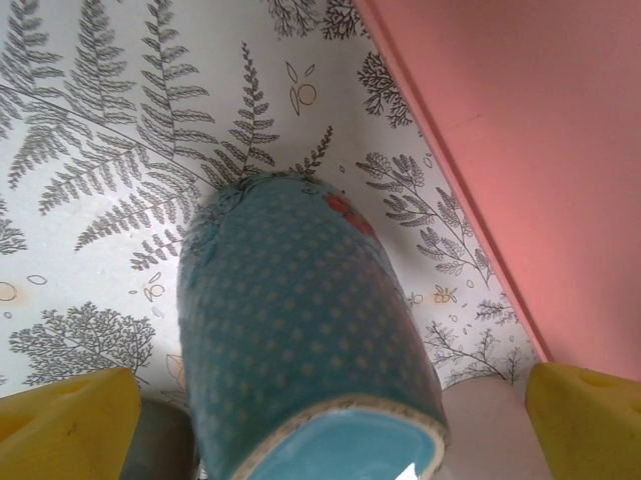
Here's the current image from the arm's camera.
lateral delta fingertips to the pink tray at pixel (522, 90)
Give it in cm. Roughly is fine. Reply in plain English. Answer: Roughly 8 centimetres right for the pink tray.
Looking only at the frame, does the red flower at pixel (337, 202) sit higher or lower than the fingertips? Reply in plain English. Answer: In the frame, the red flower at pixel (337, 202) appears higher than the fingertips.
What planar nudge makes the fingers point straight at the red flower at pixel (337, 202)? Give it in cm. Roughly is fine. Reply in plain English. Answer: Adjust 0 centimetres right and 2 centimetres up.
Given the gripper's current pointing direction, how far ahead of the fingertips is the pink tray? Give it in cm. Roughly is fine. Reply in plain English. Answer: About 11 centimetres along the axis.
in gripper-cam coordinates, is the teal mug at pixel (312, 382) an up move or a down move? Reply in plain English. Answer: Up in the wrist-cam view.
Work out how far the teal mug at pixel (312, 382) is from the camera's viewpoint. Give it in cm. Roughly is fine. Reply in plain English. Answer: Depth: 8 centimetres.
